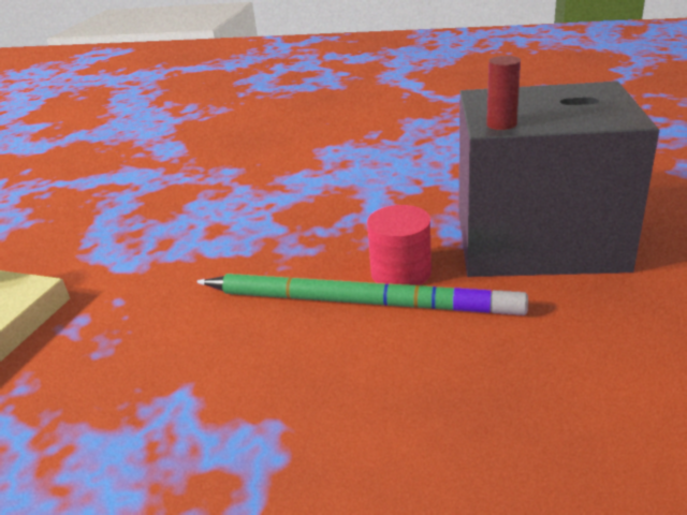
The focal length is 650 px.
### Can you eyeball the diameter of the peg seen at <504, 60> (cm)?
1.1

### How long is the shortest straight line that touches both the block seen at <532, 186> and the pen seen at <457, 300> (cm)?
1.7

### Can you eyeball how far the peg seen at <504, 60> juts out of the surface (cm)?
2.4

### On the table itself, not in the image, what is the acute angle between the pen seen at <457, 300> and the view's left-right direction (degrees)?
13

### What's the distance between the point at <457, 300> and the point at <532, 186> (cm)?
5.0

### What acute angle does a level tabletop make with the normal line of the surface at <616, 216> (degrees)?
0

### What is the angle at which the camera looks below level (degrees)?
33

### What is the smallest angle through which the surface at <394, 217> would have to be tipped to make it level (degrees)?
0

